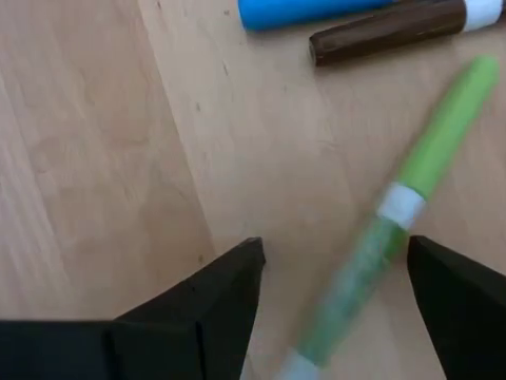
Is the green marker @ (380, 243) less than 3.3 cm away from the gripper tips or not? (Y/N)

Y.

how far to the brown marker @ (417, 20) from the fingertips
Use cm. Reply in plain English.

The gap is 7.1 cm.

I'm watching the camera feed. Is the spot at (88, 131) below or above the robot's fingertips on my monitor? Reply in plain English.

In the photo, the spot at (88, 131) is above the robot's fingertips.

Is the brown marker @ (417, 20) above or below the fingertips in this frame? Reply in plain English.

In the frame, the brown marker @ (417, 20) is above the fingertips.

